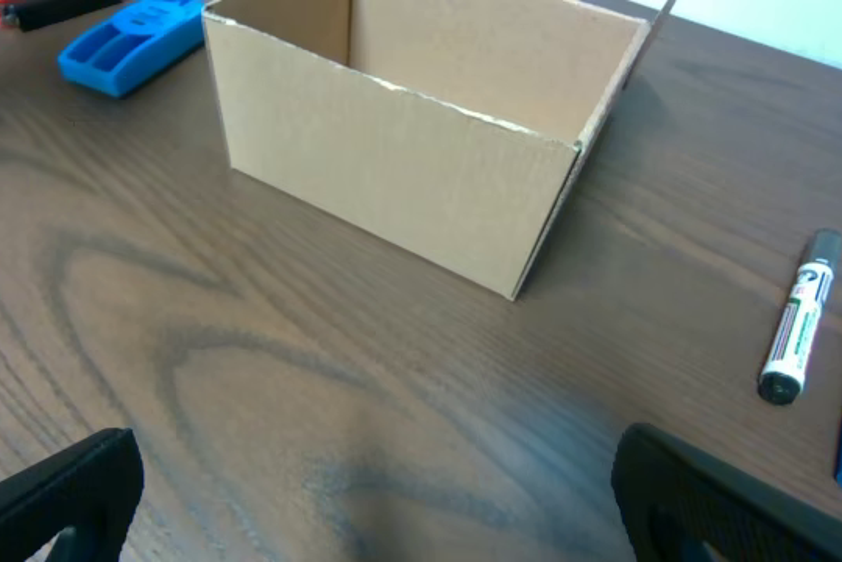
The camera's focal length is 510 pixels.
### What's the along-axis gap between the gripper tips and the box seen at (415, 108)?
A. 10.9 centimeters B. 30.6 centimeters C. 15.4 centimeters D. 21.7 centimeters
C

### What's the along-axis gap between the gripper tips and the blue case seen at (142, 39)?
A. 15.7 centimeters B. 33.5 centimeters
B

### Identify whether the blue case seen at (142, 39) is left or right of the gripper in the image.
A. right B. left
B

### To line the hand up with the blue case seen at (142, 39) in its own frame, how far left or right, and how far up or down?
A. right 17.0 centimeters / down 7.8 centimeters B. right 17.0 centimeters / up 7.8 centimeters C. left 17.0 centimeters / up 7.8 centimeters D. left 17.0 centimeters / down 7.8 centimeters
C

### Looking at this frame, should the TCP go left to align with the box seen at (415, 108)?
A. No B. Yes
A

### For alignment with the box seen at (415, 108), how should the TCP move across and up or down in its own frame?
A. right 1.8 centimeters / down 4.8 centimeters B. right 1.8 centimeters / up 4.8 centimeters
B

